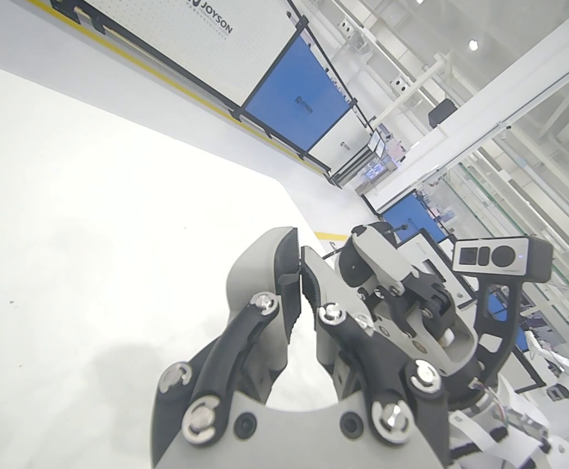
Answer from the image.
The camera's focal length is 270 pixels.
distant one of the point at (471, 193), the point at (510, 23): the point at (471, 193)
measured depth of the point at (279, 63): 7.2 feet
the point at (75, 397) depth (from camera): 0.6 feet
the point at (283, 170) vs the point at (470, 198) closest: the point at (283, 170)
